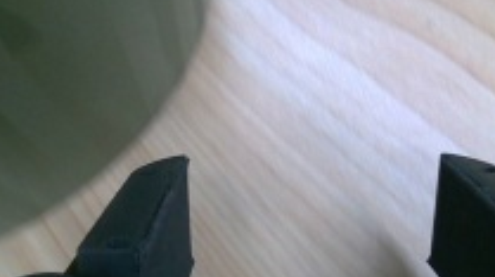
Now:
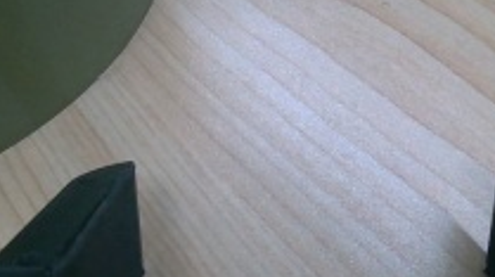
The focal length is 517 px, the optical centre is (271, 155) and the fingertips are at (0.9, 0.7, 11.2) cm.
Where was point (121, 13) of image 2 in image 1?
[176, 40]
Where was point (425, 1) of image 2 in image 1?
[469, 20]
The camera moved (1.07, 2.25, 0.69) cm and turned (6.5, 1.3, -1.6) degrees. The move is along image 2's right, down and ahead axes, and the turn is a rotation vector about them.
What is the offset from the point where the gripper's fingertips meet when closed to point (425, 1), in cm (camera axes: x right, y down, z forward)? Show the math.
Match in image 1: (469, 20)
Lens distortion: small
With the camera's turn undone = (469, 20) rotated by (-6.5, -1.3, 1.6) degrees = (454, 87)
Parallax in y = 87 - 1 = 86 px
Pixels from centre = 87 - 155 = -68 px
Depth = (focal length * move down - pixels from centre * move ahead) / parallax = (517 * 2.25 - (-68) * 0.69) / 86 = (1163.25 - (-46.92)) / 86 = 1210.17 / 86 = 14.1 cm
Right of the camera = (x - centre x) * depth / focal length = (425 - 271) * 14.1 / 517 = 4.2 cm
Down from the camera = (y - centre y) * depth / focal length = (1 - 155) * 14.1 / 517 = -4.2 cm
From the fingertips = (right, down, depth) - fingertips = (4.2, -4.2, 14.1) - (0.9, 0.7, 11.2) = (3.3, -4.9, 2.9) cm
If I closed now, would that point be between the fingertips? no
